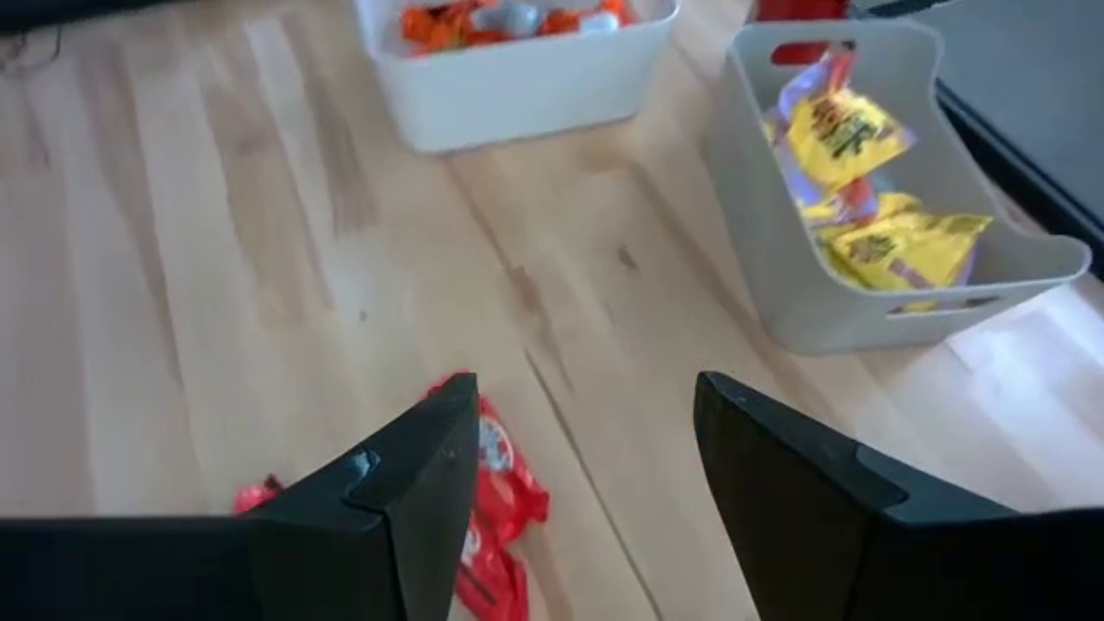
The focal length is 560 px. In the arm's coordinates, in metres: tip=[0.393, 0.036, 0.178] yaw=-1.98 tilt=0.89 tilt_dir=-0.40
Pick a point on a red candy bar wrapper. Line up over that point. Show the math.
Red candy bar wrapper: pixel (492, 589)
Where the gripper would land: (574, 543)
Error right in the picture ≈ -0.037 m
Error up in the picture ≈ -0.021 m
Picture right, in the arm's axes = (cos(yaw), sin(yaw)) = (cos(-1.98), sin(-1.98)) = (-0.398, -0.917)
Picture up, in the arm's axes = (-sin(yaw), cos(yaw)) = (0.917, -0.398)
Move = error right × picture right + error up × picture up = -0.037 × (-0.398, -0.917) + (-0.021) × (0.917, -0.398) = (-0.005, 0.042) m
Target = tip + move = (0.393, 0.036) + (-0.005, 0.042) = (0.388, 0.078) m
Distance to move = √((-0.005)² + 0.042²) = 0.042 m
Already lined up (within 0.02 m)? 0.042 ≥ 0.02, so no
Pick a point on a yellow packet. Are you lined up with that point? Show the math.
Yellow packet: pixel (846, 137)
Where the gripper would land: (574, 543)
Error right in the picture ≈ 0.161 m
Error up in the picture ≈ 0.212 m
Picture right, in the arm's axes = (cos(yaw), sin(yaw)) = (cos(-1.98), sin(-1.98)) = (-0.398, -0.917)
Picture up, in the arm's axes = (-sin(yaw), cos(yaw)) = (0.917, -0.398)
Move = error right × picture right + error up × picture up = 0.161 × (-0.398, -0.917) + 0.212 × (0.917, -0.398) = (0.130, -0.232) m
Target = tip + move = (0.393, 0.036) + (0.130, -0.232) = (0.523, -0.196) m
Distance to move = √(0.130² + (-0.232)²) = 0.266 m
Lined up (within 0.02 m)? 0.266 ≥ 0.02, so no
